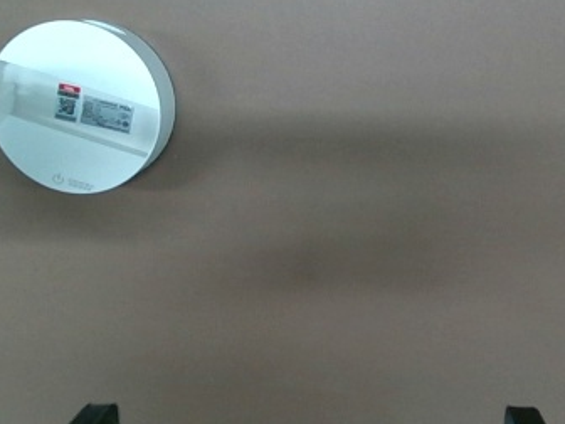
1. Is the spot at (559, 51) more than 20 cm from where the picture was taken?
Yes.
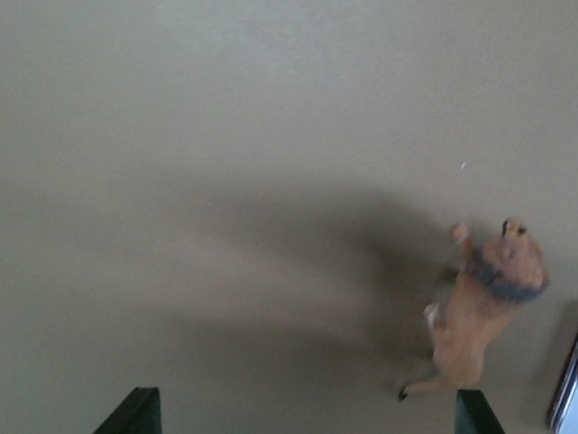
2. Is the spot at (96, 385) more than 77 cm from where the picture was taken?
No.
